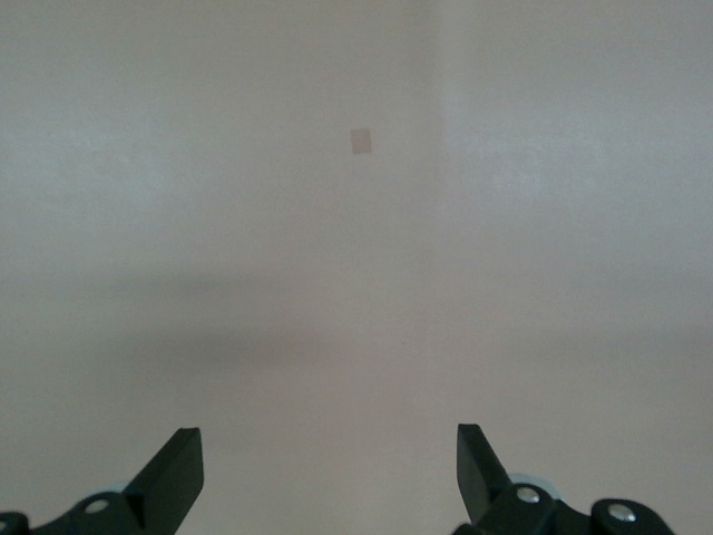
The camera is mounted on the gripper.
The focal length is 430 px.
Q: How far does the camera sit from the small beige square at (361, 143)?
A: approximately 533 millimetres
